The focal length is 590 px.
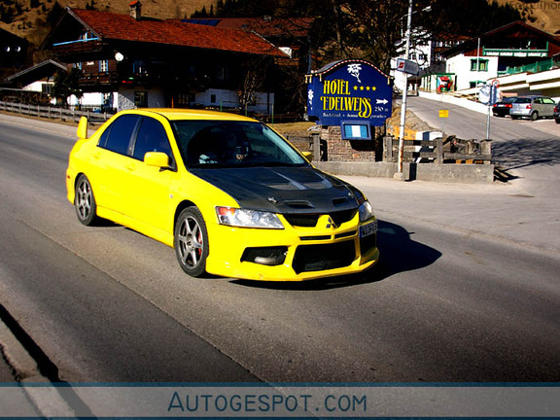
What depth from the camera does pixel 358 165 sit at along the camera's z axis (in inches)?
679

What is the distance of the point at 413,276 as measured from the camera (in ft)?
21.5

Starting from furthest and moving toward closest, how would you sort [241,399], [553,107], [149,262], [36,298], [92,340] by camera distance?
[553,107] → [149,262] → [36,298] → [92,340] → [241,399]

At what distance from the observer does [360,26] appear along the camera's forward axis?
2473 cm

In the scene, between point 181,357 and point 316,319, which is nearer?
point 181,357

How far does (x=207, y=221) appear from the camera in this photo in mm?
5731

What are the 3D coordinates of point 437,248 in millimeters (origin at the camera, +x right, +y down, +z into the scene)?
(2180, 533, 8186)

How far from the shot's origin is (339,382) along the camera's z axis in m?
3.87

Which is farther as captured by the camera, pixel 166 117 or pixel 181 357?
pixel 166 117

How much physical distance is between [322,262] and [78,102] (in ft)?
172

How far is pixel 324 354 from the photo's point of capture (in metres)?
4.32

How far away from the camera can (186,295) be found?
558 cm

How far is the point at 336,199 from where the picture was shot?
231 inches

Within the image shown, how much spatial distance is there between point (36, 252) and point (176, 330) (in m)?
3.17

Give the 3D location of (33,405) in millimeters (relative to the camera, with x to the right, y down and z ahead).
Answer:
(-1427, 1134, 3441)

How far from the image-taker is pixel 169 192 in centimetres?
631

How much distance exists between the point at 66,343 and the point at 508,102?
47879mm

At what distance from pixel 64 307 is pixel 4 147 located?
56.7 ft

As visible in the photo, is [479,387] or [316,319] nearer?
[479,387]

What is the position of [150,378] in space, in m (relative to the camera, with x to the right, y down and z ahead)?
(-0.85, 1.10, 3.86)

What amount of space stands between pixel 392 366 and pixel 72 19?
2223 inches

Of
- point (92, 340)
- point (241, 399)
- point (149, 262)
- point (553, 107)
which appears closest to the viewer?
point (241, 399)

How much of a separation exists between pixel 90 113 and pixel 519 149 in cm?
2487
